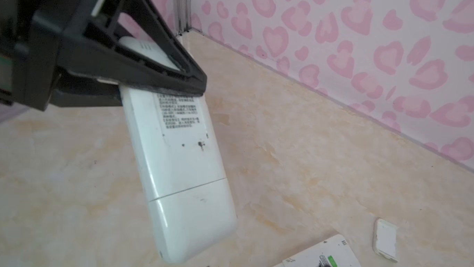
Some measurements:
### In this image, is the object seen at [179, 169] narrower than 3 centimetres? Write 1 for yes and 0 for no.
0

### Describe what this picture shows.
A black gripper holds a white rectangular device with small printed text above a beige marbled surface, with other white items lying below and a pink heart-patterned backdrop behind.

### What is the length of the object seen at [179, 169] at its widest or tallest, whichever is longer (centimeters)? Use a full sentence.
The estimated length of the object seen at [179, 169] is 9 centimetres.

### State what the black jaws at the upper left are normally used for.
Gripping and holding objects.

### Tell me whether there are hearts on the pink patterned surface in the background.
Yes, there are.

